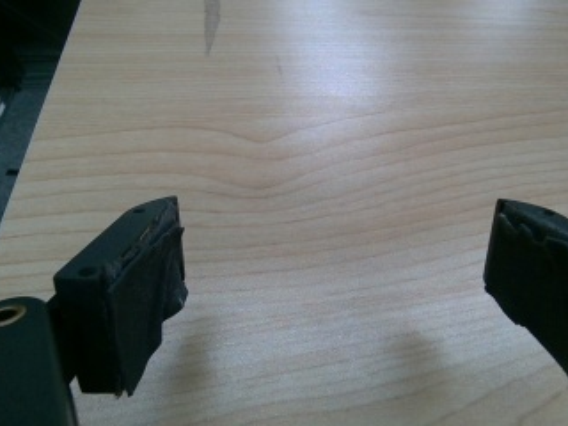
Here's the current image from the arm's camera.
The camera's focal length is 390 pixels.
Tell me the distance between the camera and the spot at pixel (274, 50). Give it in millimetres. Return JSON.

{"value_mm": 200}

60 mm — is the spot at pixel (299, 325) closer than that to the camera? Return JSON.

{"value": false}

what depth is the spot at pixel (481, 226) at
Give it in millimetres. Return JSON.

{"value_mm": 137}

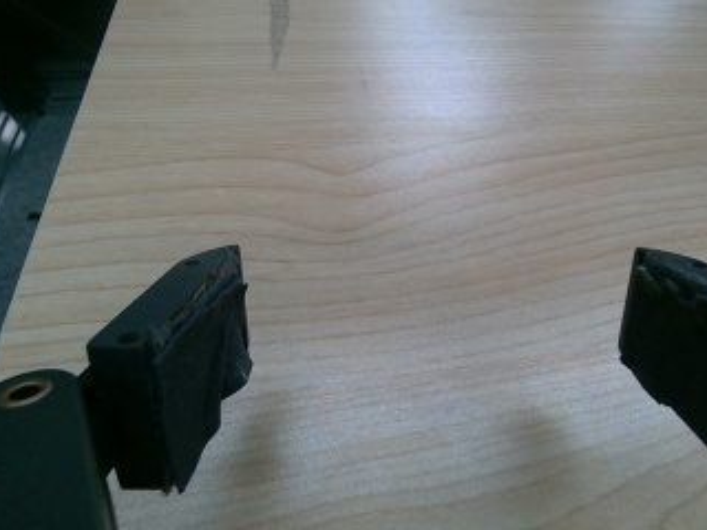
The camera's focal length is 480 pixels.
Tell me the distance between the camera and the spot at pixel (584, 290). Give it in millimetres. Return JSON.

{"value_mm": 131}

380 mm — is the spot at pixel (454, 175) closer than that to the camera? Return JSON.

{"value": true}

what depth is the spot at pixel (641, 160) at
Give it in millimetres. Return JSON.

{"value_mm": 164}

